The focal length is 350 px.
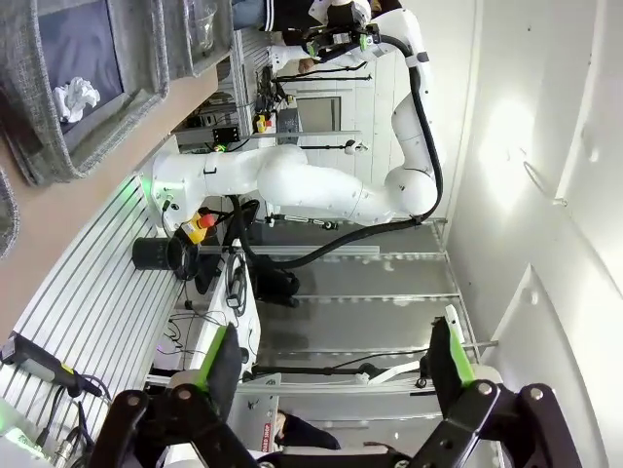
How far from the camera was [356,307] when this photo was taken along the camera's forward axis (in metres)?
3.55

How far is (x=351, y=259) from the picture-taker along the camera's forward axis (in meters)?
4.03

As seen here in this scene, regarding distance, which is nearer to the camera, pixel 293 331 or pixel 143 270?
pixel 143 270

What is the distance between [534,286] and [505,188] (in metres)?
0.89

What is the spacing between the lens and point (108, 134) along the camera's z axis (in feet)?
1.22

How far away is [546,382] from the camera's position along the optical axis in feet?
6.45

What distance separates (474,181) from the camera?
10.922 ft

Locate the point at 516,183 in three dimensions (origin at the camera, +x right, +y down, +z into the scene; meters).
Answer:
(1.618, -0.458, 2.494)

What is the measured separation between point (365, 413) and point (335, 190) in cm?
252.8

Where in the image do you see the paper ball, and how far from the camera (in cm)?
[76, 97], 33.0 cm

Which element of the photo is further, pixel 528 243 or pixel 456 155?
pixel 456 155

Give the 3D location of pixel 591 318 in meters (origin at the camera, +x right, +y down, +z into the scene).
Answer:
(1.601, 0.447, 1.560)

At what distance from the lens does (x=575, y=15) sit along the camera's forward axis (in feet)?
4.58

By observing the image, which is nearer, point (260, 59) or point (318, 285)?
point (260, 59)

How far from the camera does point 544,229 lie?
2.11 meters

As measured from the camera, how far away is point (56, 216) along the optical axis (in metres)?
0.35

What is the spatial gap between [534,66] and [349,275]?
276.2cm

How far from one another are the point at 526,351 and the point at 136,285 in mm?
2673
